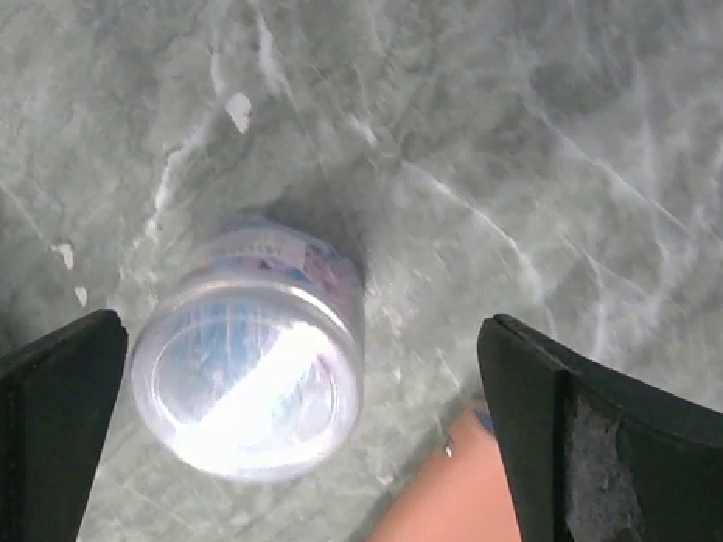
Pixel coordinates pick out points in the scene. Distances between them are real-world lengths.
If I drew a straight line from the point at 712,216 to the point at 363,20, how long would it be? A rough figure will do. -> Approx. 0.12 metres
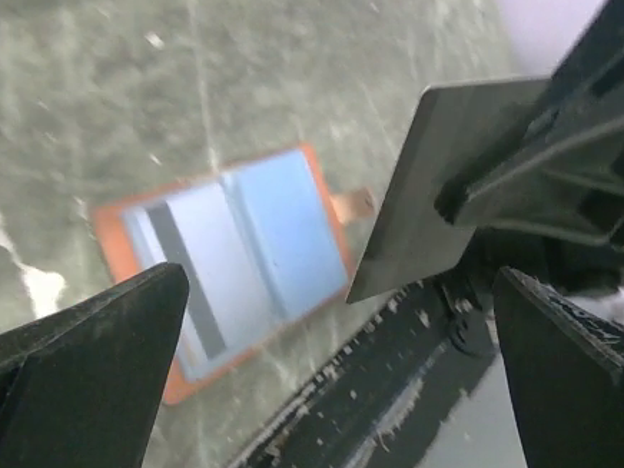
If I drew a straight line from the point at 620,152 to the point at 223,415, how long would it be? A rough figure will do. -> Approx. 0.24 metres
